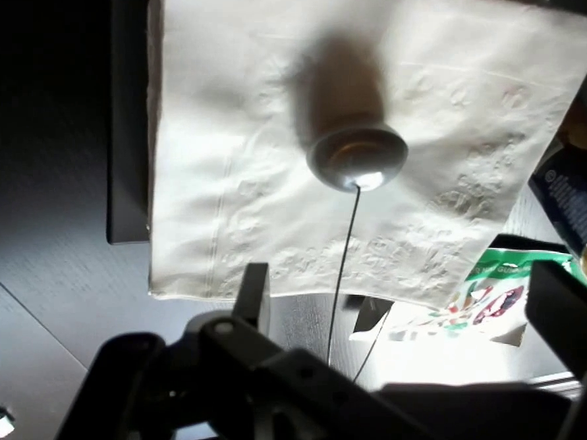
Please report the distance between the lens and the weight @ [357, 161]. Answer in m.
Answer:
Roughly 0.189 m.
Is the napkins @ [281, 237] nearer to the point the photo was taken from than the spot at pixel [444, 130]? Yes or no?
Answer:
no
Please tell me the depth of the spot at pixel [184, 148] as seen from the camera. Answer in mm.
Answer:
Close to 185 mm.
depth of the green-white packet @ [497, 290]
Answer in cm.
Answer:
The green-white packet @ [497, 290] sits about 44.2 cm away.
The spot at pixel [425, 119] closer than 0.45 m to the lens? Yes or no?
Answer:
yes
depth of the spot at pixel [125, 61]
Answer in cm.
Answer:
That's 22.4 cm.
